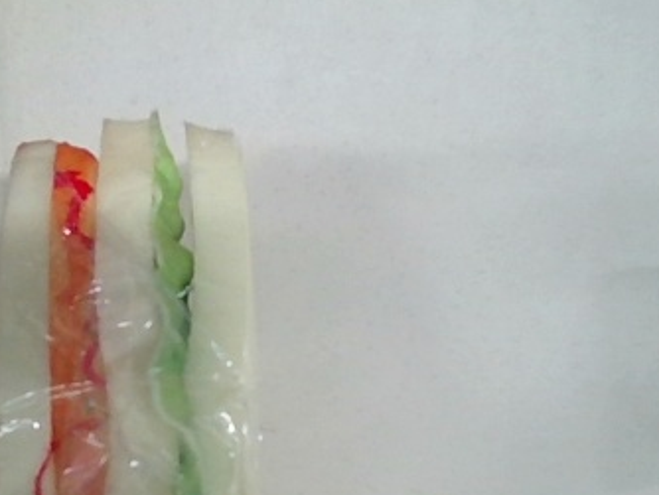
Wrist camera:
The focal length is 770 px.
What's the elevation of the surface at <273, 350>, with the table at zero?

0 millimeters

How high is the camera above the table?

230 millimeters

